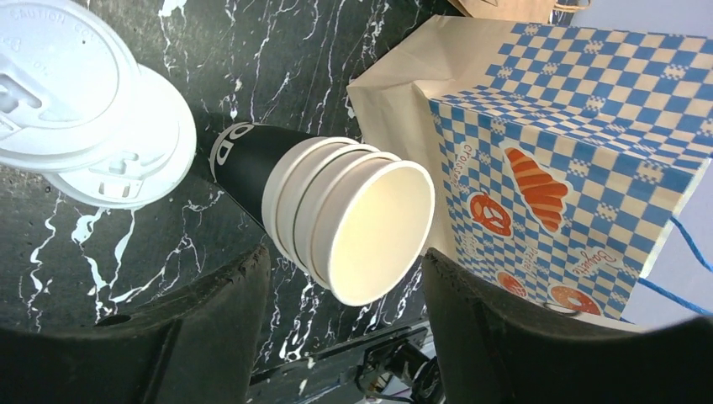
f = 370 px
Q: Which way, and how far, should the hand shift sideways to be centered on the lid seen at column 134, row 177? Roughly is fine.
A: Roughly 0.13 metres left for the lid seen at column 134, row 177.
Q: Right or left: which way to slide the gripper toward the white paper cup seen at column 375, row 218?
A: The white paper cup seen at column 375, row 218? right.
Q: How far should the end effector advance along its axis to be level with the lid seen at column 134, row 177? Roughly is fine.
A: Around 0.07 metres forward.
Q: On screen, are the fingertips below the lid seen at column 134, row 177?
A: Yes.
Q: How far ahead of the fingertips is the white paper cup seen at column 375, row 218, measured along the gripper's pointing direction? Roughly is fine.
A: Approx. 0.05 metres.
